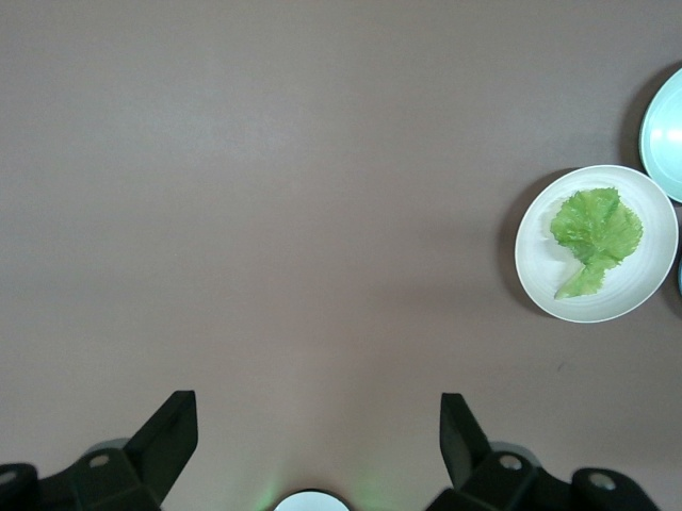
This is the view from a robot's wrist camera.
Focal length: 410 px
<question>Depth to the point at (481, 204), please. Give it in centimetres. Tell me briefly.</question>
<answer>The range from the camera to the point at (481, 204) is 59.8 cm.</answer>
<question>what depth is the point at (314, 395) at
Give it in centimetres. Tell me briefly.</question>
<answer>In camera coordinates, the point at (314, 395) has a depth of 66.8 cm.</answer>
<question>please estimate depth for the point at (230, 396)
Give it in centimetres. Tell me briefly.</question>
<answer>The estimated depth of the point at (230, 396) from the camera is 67.2 cm.</answer>
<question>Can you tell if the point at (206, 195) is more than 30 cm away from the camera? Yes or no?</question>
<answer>yes</answer>
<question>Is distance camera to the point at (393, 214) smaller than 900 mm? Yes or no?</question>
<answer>yes</answer>
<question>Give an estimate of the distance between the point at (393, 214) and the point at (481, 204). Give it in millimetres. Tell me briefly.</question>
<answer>Measured point to point, the point at (393, 214) and the point at (481, 204) are 127 mm apart.</answer>
